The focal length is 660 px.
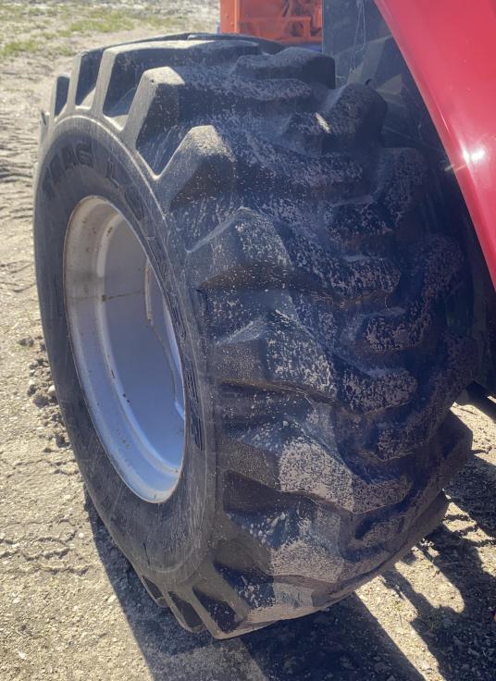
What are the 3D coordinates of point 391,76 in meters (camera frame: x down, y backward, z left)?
(-0.46, -1.17, -0.25)

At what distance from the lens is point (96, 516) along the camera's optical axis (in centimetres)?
186

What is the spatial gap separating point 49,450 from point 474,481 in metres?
1.30

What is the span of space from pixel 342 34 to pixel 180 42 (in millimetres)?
339

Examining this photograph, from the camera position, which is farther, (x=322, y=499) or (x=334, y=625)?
(x=334, y=625)

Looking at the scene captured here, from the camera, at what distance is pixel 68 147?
1453mm

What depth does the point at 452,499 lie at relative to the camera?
189 cm

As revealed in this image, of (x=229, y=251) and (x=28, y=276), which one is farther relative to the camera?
(x=28, y=276)

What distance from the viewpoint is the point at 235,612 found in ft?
3.79

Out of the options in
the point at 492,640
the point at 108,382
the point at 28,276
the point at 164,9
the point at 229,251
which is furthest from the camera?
the point at 164,9

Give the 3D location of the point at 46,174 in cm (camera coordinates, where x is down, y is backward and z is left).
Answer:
(-41, -164, 50)

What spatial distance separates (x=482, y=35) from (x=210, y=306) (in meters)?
0.51

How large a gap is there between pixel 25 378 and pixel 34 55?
309 inches

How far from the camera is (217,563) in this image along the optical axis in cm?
115

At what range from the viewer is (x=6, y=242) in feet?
11.4

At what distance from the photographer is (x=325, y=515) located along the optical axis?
3.37ft

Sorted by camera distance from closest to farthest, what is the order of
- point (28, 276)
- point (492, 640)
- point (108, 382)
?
point (492, 640) < point (108, 382) < point (28, 276)

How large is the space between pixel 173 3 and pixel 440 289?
16403mm

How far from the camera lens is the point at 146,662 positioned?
4.82 ft

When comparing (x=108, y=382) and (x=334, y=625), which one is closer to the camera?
(x=334, y=625)

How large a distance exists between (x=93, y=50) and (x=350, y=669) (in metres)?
1.47

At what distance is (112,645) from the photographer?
4.95ft

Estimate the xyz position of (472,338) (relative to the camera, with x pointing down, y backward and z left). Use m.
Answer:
(0.00, -1.09, -0.37)
